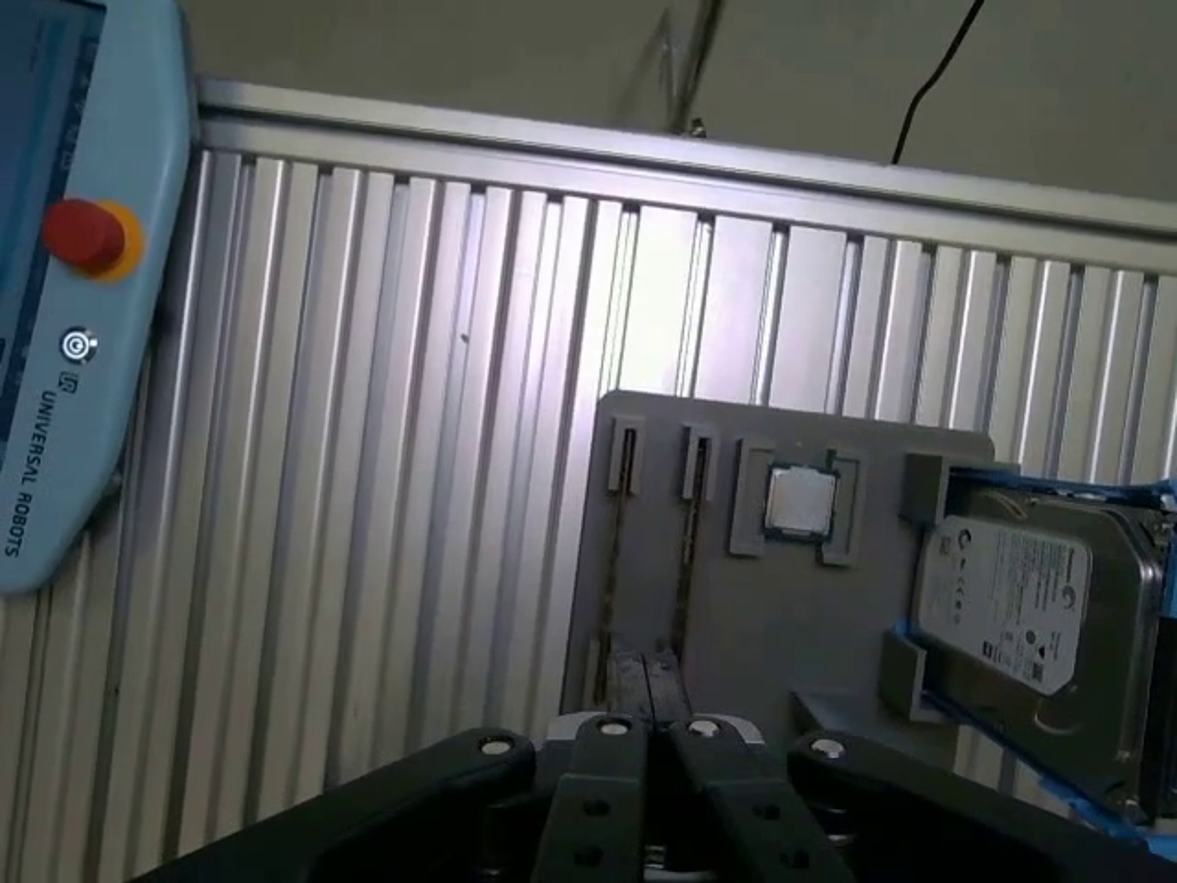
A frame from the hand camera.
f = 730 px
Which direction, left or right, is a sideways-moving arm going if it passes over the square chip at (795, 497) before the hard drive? right
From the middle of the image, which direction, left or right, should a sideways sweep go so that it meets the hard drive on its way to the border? right
